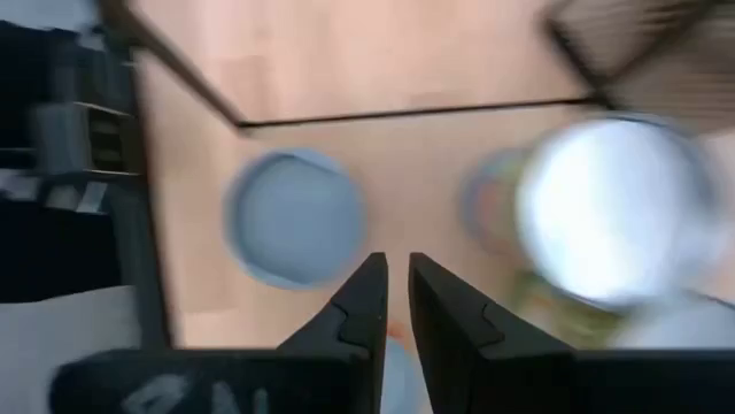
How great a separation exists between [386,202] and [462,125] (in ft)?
0.206

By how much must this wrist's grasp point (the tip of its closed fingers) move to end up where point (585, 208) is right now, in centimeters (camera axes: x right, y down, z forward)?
(6.0, -1.8, 1.1)

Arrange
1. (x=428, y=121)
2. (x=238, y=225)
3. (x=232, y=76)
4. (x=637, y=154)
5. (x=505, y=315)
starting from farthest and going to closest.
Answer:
1. (x=232, y=76)
2. (x=428, y=121)
3. (x=238, y=225)
4. (x=637, y=154)
5. (x=505, y=315)

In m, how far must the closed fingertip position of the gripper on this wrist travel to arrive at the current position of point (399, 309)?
0.119

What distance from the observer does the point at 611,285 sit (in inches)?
4.68

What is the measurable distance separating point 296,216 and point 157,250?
0.548 feet

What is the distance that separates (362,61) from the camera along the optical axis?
0.858 feet

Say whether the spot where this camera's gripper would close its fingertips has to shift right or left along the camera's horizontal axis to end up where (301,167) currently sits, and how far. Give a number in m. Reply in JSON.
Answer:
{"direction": "left", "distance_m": 0.040}

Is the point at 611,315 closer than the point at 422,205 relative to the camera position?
Yes

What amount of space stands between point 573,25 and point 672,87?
73 mm

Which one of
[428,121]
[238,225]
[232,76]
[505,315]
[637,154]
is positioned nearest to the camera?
[505,315]

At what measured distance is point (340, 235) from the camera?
0.548 ft

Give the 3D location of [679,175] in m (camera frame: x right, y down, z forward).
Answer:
(0.099, -0.010, 0.118)

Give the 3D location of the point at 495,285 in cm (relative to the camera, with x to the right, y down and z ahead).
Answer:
(7.5, 4.6, 21.7)

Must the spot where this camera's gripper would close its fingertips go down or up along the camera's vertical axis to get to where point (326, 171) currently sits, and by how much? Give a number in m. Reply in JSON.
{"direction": "up", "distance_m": 0.034}

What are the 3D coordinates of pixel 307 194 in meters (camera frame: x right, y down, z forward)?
(-0.027, -0.005, 0.166)

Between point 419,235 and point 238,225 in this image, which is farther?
point 419,235

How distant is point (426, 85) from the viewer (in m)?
0.259

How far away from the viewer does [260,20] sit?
0.265 m

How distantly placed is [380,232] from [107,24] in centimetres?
25.1

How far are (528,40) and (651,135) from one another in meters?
0.164

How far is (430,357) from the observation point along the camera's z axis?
0.282ft

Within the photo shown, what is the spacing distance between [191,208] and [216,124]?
6.4 cm

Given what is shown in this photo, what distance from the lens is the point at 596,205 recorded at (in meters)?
0.119

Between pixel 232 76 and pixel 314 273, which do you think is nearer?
pixel 314 273

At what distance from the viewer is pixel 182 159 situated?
0.274 m

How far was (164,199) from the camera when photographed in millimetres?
276
